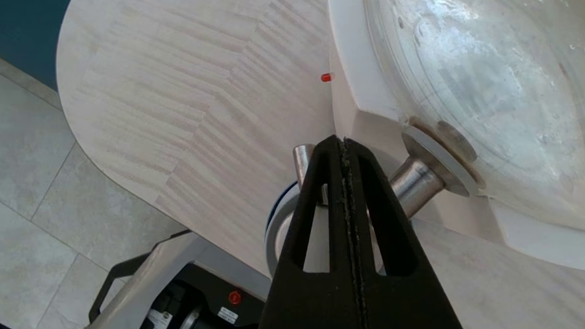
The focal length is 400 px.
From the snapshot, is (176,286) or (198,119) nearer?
(198,119)

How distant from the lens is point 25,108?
4.385 ft

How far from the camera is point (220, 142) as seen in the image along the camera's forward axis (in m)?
0.401

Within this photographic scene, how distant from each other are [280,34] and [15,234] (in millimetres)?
1327

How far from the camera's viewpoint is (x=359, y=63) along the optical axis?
140mm

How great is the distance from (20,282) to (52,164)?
1.301 ft

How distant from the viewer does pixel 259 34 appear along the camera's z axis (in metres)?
0.407

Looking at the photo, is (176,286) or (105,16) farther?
(176,286)

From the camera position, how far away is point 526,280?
34.9 centimetres

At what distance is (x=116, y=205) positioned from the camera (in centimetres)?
126.6

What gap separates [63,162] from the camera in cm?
130.4

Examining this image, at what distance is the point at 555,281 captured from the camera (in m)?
0.345

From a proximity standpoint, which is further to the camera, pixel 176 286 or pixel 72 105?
pixel 176 286

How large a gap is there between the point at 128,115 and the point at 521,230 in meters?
0.381

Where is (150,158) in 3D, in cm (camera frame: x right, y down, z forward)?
(-14.4, -0.6, 41.0)

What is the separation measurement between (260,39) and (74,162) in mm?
1116

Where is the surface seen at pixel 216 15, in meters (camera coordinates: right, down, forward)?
(-0.077, -0.151, 0.413)

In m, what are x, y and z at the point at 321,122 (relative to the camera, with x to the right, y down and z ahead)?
(0.028, -0.040, 0.390)

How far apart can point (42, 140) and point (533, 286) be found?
1427mm

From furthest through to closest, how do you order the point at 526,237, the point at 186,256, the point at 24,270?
the point at 24,270 → the point at 186,256 → the point at 526,237

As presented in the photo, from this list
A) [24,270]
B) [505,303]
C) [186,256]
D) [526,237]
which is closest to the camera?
[526,237]

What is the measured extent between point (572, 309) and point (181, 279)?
820 millimetres

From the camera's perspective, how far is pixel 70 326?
4.171ft
